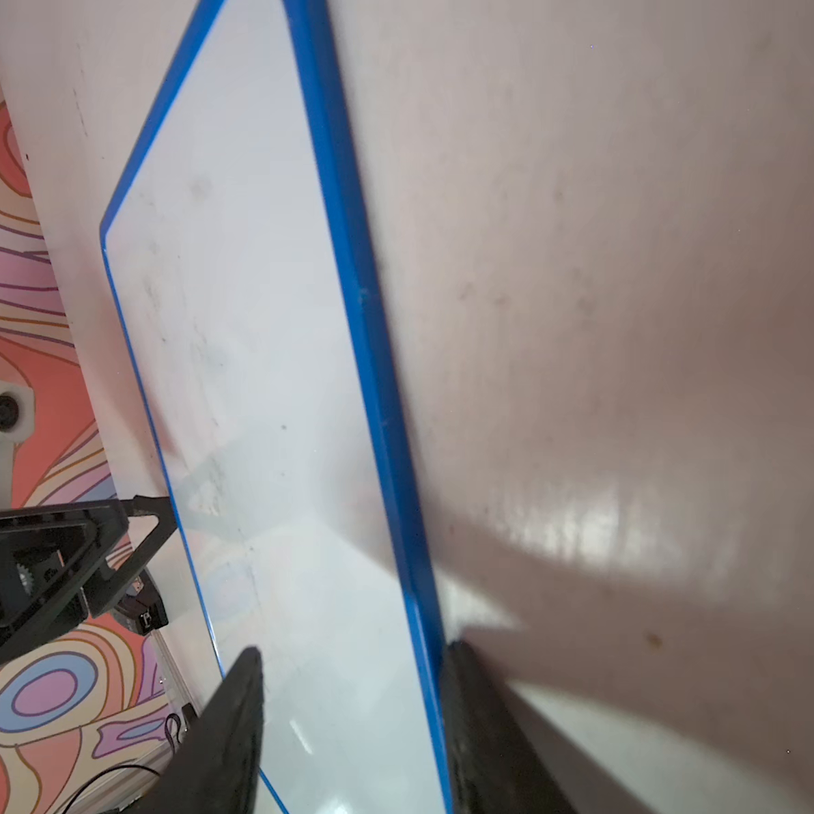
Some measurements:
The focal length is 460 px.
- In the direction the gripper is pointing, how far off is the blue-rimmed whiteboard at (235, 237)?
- 6.8 cm
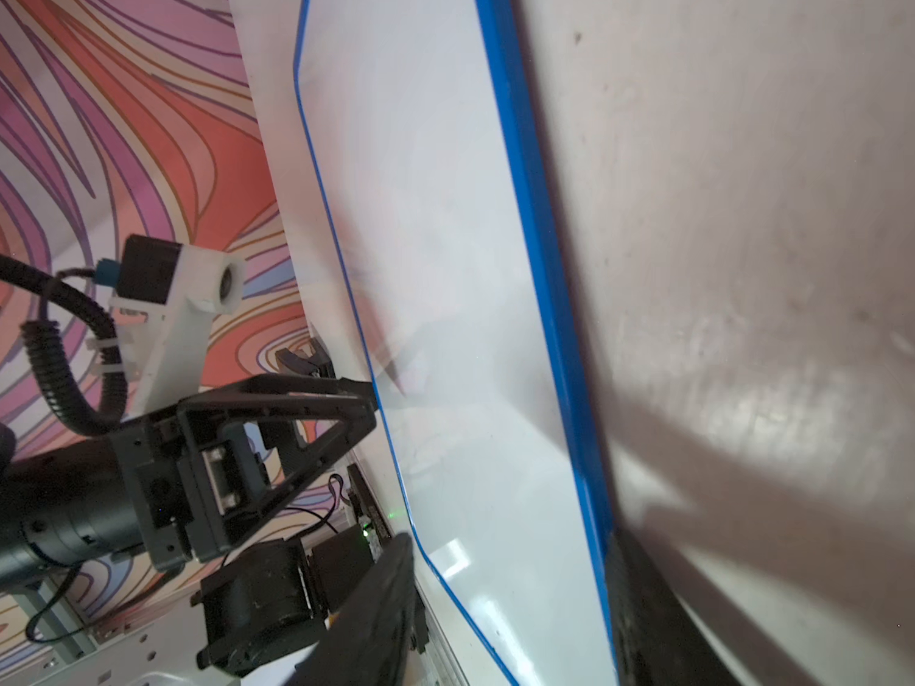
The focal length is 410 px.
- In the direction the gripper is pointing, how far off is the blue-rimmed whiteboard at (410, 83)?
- 7.3 cm
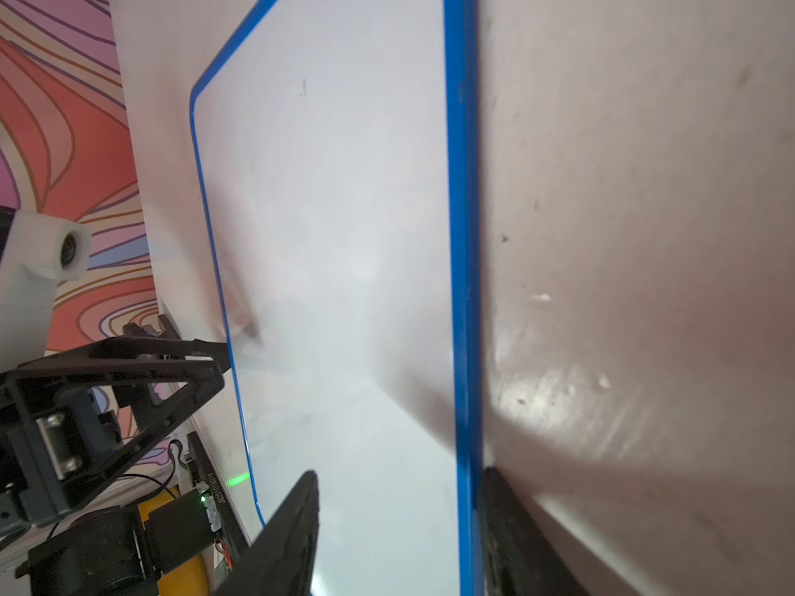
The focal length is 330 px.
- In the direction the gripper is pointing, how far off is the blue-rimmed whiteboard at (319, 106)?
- 7.7 cm
